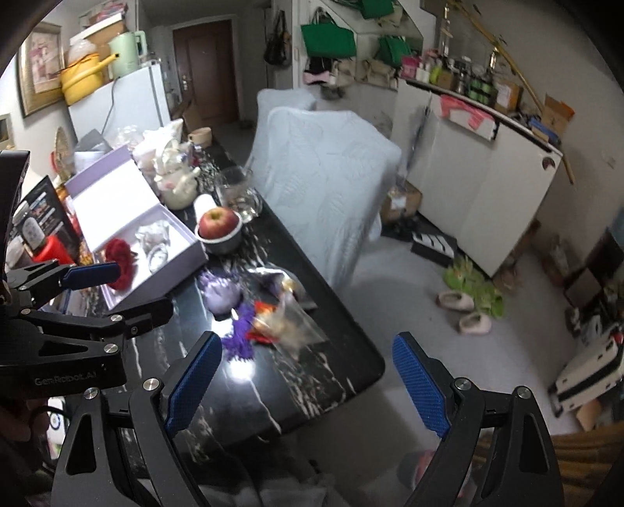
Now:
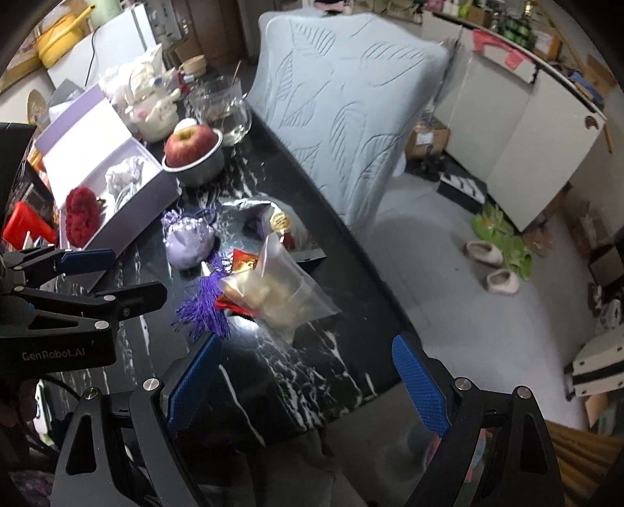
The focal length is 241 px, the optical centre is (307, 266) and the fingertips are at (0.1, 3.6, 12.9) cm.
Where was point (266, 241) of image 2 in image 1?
[283, 295]
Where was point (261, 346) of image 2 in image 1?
[277, 363]
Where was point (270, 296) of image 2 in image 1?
[285, 329]
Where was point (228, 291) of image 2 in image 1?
[258, 326]
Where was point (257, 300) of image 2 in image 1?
[277, 331]
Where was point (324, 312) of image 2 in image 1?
[318, 340]
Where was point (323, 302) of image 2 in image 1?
[317, 333]
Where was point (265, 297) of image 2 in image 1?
[282, 329]
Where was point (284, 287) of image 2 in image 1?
[293, 323]
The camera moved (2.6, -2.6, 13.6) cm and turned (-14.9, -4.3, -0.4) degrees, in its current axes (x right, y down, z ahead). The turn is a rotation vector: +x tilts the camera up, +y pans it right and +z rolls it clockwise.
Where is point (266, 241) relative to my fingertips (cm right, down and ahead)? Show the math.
Match in image 1: (283, 295)
Lens distortion: small
With the camera's turn undone = (283, 295) rotated by (14.9, 4.3, 0.4) degrees = (301, 232)
Parallax in x = 301 − 266 = 35 px
Pixels from centre = 301 − 307 = -6 px
Depth = (focal length × move right − pixels from centre × move ahead) / parallax = (241 × 2.6 − (-6) × 13.6) / 35 = (626.6 − (-81.6)) / 35 = 708.2 / 35 = 20.2 cm
Right of the camera = (x − centre x) × depth / focal length = (266 − 307) × 20.2 / 241 = -3.4 cm
Down from the camera = (y − centre y) × depth / focal length = (241 − 266) × 20.2 / 241 = -2.1 cm
From the fingertips = (right, down, depth) − fingertips = (-3.4, -2.1, 20.2) − (0.1, 3.6, 12.9) = (-3.5, -5.7, 7.3) cm
Would closing now pinch that exact spot? no
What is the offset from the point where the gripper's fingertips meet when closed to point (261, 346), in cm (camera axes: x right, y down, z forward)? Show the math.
Match in image 1: (277, 363)
Lens distortion: too large to triangulate
Depth by eye ≈ 22.6 cm
Right of the camera ≈ -4.5 cm
Down from the camera ≈ 7.9 cm
From the fingertips = (right, down, depth) − fingertips = (-4.5, 7.9, 22.6) − (0.1, 3.6, 12.9) = (-4.6, 4.3, 9.7) cm
Would closing now pinch that exact spot? no
